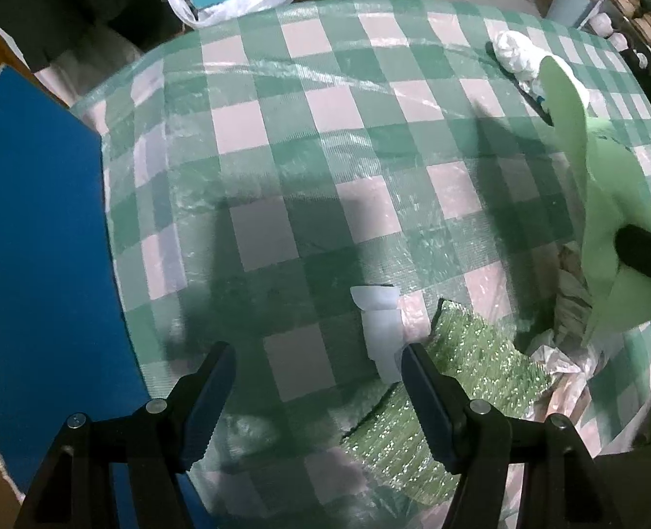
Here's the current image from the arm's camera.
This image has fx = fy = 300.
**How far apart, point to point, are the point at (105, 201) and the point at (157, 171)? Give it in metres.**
0.053

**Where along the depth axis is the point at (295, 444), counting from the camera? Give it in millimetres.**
134

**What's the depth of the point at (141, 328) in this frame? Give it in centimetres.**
14.3

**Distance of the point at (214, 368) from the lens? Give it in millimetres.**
90

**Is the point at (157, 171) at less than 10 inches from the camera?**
yes

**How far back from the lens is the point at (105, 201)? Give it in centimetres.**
15.8

